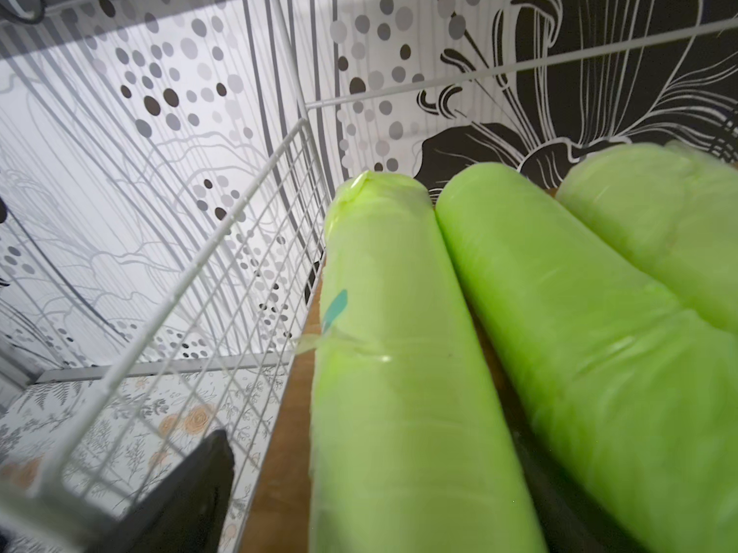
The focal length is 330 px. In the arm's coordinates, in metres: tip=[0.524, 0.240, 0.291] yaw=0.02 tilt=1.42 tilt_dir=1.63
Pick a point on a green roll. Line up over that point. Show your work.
Green roll: at (689, 425)
Going straight down, the gripper lands at: (366, 447)
Gap right in the image ≈ 0.068 m
Gap up in the image ≈ -0.013 m (as if seen from straight overhead; perspective puts the point's pixel above the landing spot)
Image right, in the arm's axes = (cos(yaw), sin(yaw)) = (cos(0.02), sin(0.02)) = (1.000, 0.020)
Image up, in the arm's axes = (-sin(yaw), cos(yaw)) = (-0.020, 1.000)
Move = gap right × image right + gap up × image up = 0.068 × (1.000, 0.020) + (-0.013) × (-0.020, 1.000) = (0.068, -0.012) m
New position = tip + move = (0.524, 0.240) + (0.068, -0.012) = (0.592, 0.228) m
Length of the move = √(0.068² + (-0.012)²) = 0.069 m
Lined up already (within 0.02 m)? 0.069 ≥ 0.02, so no
